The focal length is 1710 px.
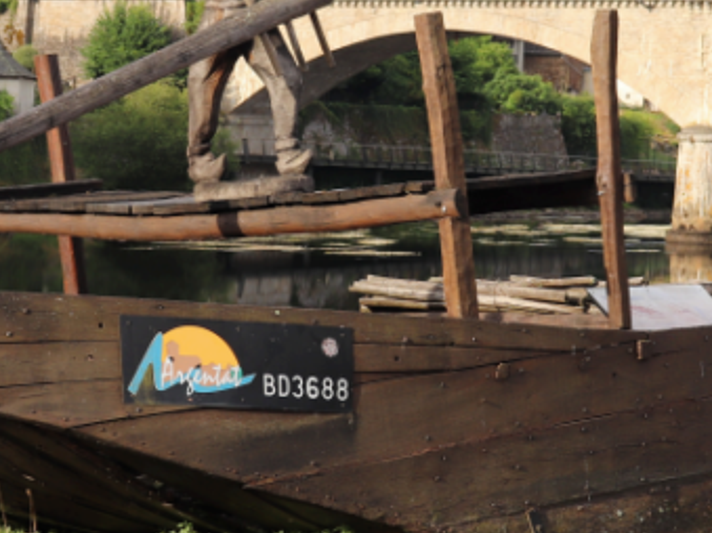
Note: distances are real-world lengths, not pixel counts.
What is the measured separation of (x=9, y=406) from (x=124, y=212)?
1.11m

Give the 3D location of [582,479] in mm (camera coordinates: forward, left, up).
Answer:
(7416, -987, -927)

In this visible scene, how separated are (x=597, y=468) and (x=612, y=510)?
218 mm

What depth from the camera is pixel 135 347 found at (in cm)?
659

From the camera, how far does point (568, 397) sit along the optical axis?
730 centimetres

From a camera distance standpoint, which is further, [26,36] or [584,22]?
[26,36]

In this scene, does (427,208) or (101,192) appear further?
(101,192)

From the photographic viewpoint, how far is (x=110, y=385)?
259 inches

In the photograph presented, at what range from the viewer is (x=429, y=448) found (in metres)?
7.06

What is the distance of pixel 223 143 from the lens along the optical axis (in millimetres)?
45516

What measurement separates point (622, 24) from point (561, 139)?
1963 cm

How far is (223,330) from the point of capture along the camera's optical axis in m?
6.67

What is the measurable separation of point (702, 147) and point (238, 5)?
4458 centimetres

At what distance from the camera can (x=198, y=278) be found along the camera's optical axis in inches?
1324

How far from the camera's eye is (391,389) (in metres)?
6.94

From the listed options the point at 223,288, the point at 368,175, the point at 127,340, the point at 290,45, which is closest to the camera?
the point at 127,340

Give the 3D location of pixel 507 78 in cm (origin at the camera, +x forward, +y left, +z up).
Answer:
(7093, -629, 782)

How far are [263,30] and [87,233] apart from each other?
1.24 m

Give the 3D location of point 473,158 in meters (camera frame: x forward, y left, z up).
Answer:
(66.49, -4.58, 4.21)

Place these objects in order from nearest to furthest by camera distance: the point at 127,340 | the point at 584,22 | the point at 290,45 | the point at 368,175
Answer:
the point at 127,340
the point at 290,45
the point at 584,22
the point at 368,175

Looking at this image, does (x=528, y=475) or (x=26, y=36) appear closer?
(x=528, y=475)

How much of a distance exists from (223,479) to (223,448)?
138 mm

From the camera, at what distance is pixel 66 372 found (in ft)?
21.4
